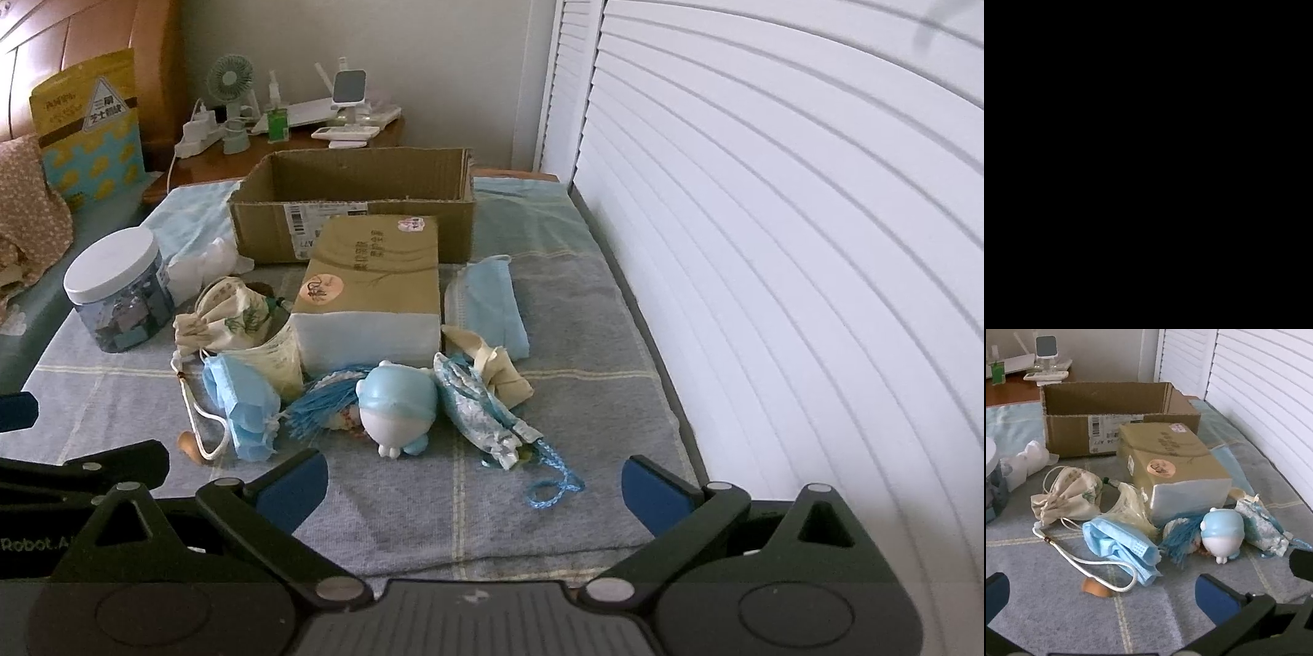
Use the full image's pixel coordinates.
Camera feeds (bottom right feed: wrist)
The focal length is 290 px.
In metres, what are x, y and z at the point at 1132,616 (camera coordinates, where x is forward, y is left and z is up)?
(0.229, 0.012, -0.106)

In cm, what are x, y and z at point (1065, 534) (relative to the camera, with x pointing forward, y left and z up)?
(28.7, 8.7, -4.4)

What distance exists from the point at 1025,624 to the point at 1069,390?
37.7 centimetres

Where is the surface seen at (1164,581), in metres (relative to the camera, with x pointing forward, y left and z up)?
(0.260, -0.016, -0.083)

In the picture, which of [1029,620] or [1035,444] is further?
[1035,444]

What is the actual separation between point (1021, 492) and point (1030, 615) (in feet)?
0.546

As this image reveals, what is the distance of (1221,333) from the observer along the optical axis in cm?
56.7

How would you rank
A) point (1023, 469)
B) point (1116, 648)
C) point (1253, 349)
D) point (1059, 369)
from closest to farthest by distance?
point (1116, 648) → point (1023, 469) → point (1253, 349) → point (1059, 369)

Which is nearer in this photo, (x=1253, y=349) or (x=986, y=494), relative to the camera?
(x=986, y=494)

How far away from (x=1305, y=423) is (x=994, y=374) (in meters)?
0.828

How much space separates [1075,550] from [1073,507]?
1.80 inches

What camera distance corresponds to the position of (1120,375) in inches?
42.76

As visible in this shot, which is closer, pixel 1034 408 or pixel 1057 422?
pixel 1057 422

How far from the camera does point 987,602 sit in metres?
0.096

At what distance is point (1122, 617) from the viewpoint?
0.227 metres

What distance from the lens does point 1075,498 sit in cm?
28.7

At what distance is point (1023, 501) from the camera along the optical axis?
315 mm

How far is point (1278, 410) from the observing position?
1.483 feet

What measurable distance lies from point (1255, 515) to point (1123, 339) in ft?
3.139

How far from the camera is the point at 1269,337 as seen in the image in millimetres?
429

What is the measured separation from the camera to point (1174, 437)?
349mm

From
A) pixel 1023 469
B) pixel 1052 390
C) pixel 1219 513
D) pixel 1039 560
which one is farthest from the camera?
pixel 1052 390

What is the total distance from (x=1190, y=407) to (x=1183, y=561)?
0.834ft
